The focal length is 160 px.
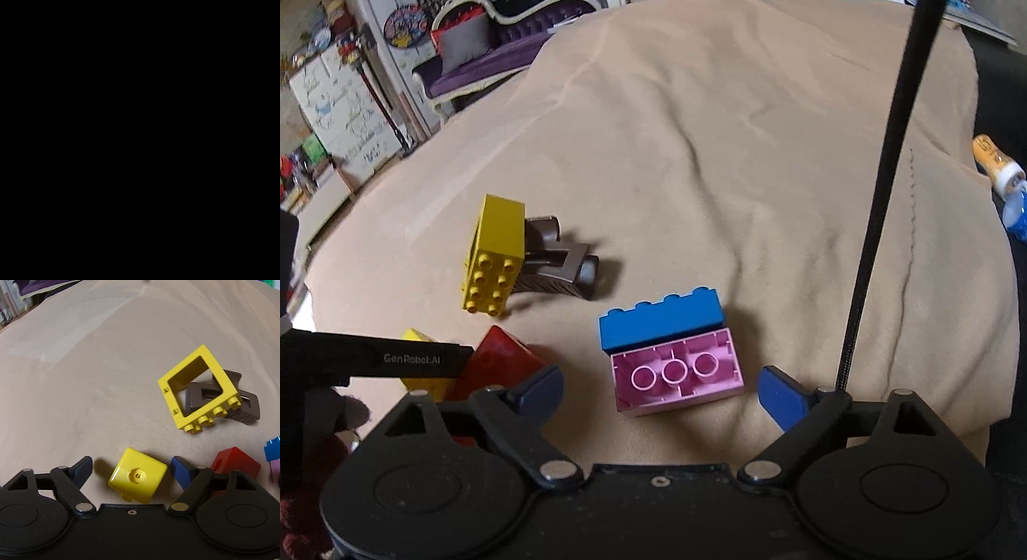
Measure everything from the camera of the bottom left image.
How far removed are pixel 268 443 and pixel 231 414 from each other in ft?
0.205

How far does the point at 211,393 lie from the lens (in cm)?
15.4

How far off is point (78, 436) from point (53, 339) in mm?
238

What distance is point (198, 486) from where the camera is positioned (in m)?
0.076

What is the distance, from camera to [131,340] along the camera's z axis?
0.239 meters

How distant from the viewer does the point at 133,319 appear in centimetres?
26.9

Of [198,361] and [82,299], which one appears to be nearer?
[198,361]

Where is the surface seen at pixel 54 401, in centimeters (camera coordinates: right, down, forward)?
(-11.5, -2.5, 19.9)

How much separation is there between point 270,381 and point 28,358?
1.453 feet

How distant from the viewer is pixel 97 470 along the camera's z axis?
0.525 feet

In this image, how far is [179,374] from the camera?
0.156m

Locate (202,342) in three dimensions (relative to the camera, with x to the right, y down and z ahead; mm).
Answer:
(102, -124, 227)

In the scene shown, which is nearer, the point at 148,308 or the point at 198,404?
the point at 198,404

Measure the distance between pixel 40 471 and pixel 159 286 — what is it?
0.489m

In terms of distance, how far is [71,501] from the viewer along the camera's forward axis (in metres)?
0.061

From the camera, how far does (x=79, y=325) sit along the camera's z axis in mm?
285

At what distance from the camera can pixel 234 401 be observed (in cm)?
11.5

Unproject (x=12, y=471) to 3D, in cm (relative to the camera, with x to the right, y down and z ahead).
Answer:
(-18.0, 7.3, 17.1)

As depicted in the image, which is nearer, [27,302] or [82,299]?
[82,299]

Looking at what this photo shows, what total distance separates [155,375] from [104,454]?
0.376ft

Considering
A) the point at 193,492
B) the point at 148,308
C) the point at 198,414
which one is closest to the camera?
the point at 193,492

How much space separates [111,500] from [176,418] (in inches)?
4.02

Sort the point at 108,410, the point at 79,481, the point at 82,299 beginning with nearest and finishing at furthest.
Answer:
the point at 79,481 → the point at 108,410 → the point at 82,299
